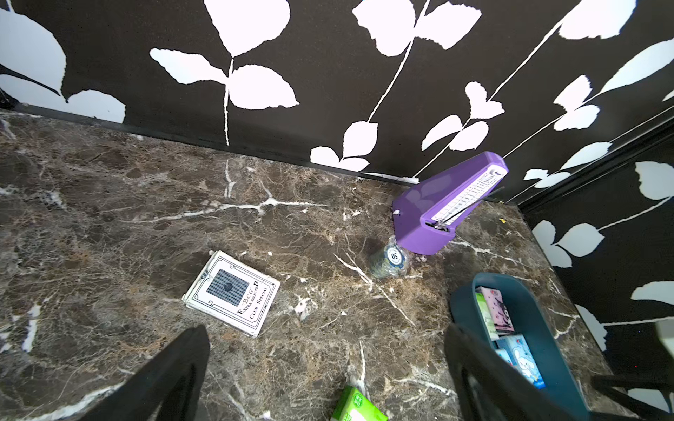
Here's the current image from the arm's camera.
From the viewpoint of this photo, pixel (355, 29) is 12.4 in away.
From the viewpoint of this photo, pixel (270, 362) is 11.1 in away.
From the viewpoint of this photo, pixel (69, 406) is 8.2 in away.
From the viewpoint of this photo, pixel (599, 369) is 19.9 in away.
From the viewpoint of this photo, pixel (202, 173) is 14.6 in away.
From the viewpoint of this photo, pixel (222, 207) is 14.0 in away.
